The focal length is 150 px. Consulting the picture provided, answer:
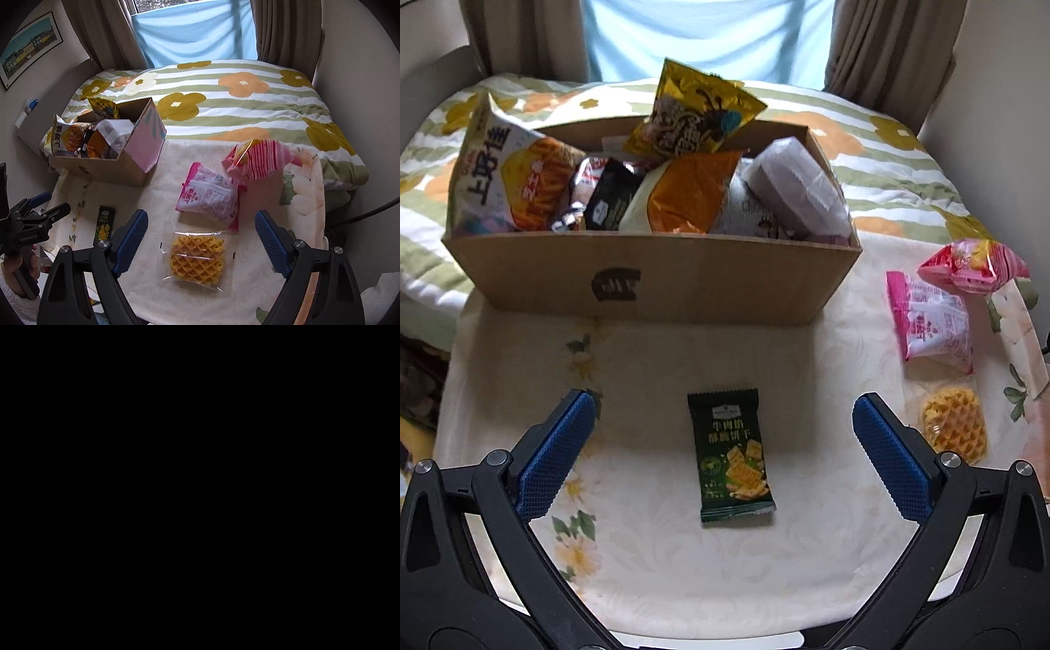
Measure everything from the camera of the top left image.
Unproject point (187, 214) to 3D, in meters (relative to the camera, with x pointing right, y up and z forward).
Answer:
(-0.024, -0.076, 0.267)

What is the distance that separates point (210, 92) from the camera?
29.68 inches

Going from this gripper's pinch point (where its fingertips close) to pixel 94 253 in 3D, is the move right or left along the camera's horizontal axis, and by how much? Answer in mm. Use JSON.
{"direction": "left", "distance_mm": 59}

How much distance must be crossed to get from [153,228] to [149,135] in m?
0.188

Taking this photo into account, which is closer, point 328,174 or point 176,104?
point 328,174

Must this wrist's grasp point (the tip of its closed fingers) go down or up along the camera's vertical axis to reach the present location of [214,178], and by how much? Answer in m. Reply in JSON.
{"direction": "up", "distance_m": 0.025}

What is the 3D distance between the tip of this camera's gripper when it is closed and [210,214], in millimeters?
118

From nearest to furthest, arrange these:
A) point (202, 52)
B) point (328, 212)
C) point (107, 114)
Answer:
point (107, 114) → point (328, 212) → point (202, 52)

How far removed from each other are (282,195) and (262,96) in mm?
635

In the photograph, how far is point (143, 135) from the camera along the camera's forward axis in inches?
11.04

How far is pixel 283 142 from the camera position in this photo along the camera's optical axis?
45.7 centimetres

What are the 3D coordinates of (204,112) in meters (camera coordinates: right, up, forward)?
(0.018, 0.274, 0.679)

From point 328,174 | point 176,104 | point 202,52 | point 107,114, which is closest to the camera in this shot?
point 107,114

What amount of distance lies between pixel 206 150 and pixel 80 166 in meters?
0.299

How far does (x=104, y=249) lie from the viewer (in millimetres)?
65

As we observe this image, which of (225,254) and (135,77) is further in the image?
(135,77)

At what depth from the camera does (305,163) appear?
10.78 inches

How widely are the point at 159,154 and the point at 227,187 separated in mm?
182

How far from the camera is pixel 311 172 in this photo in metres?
0.260

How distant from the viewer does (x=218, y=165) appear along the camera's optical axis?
1.006 feet

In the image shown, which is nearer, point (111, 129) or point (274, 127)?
point (111, 129)

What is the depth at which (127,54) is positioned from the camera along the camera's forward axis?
1.066 metres

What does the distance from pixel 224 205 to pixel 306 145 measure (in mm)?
417

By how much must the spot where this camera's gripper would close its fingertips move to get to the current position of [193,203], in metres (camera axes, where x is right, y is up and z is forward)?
(-0.013, -0.016, 0.119)

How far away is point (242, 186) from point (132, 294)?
292 millimetres

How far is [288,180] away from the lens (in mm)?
266

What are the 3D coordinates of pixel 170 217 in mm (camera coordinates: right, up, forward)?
(-55, -84, 268)
